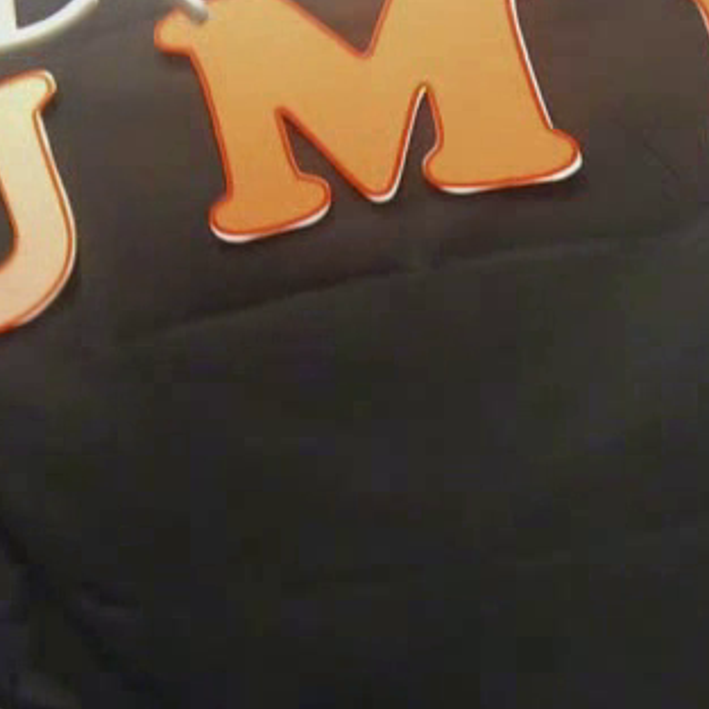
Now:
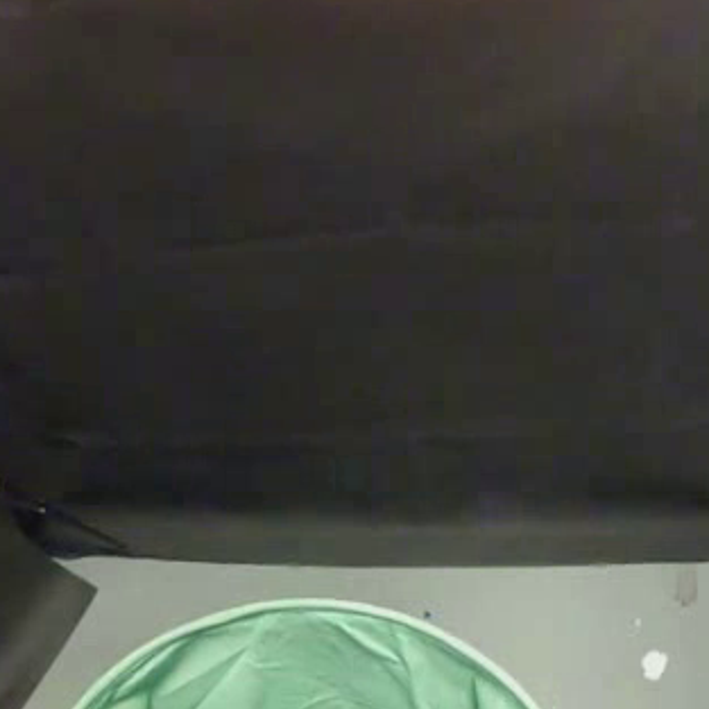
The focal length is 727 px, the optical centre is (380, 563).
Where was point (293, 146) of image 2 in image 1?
[379, 488]
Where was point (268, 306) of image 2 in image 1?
[374, 634]
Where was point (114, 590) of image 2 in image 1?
out of view
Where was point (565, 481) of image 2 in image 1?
out of view
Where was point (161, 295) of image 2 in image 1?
[275, 626]
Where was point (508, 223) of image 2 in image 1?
[585, 540]
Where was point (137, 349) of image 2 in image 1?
[256, 672]
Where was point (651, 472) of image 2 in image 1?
out of view
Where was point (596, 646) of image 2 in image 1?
out of view
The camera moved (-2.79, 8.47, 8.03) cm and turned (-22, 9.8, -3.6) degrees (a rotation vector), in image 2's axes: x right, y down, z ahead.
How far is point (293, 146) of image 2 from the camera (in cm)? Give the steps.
In image 1: (379, 488)
Lens distortion: too large to triangulate
Estimated depth ≈ 60.5 cm
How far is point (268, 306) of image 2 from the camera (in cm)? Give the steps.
In image 1: (374, 634)
Lens distortion: too large to triangulate
Estimated depth ≈ 77.3 cm
